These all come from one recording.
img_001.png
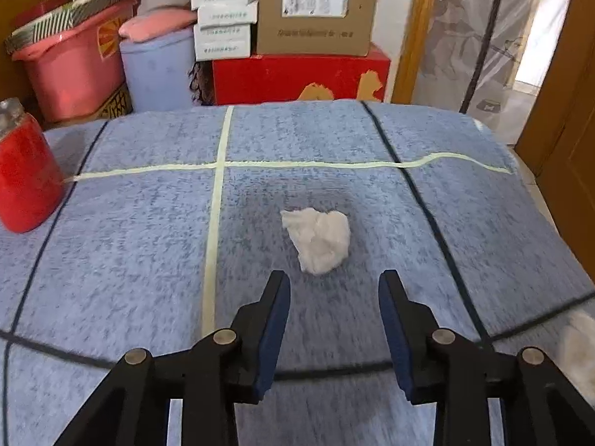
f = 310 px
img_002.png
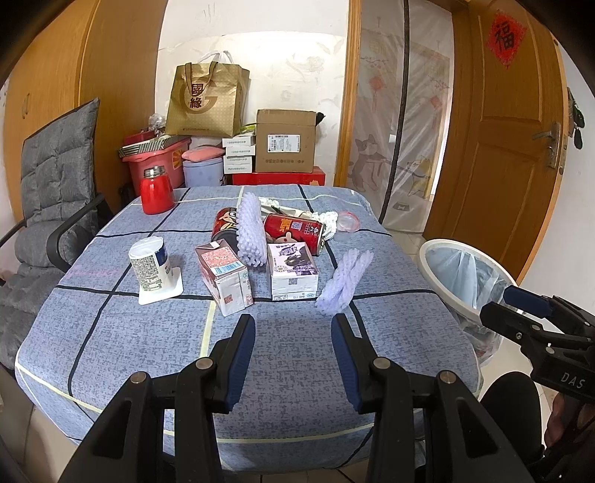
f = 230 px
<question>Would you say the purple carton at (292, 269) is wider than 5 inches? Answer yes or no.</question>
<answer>No</answer>
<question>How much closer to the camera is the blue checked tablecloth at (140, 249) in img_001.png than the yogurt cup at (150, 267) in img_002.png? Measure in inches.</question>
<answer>1.8 inches</answer>
